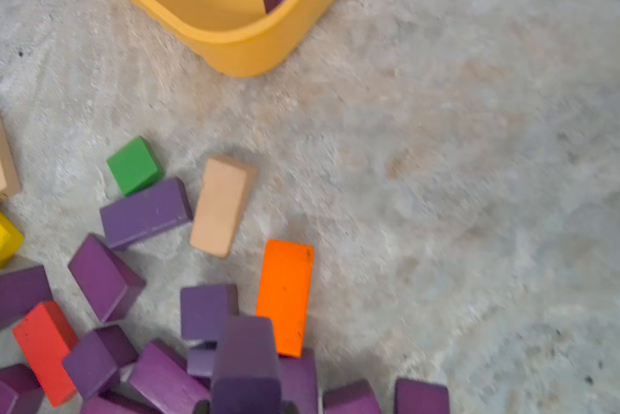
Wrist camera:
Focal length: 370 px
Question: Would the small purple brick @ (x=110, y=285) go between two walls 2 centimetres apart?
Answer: Nope.

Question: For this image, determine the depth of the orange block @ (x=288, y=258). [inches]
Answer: Somewhere near 8.5 inches.

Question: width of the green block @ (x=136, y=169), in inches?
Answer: Looks like 1.3 inches.

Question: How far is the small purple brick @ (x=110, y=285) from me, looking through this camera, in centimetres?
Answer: I'd estimate 24.1 centimetres.

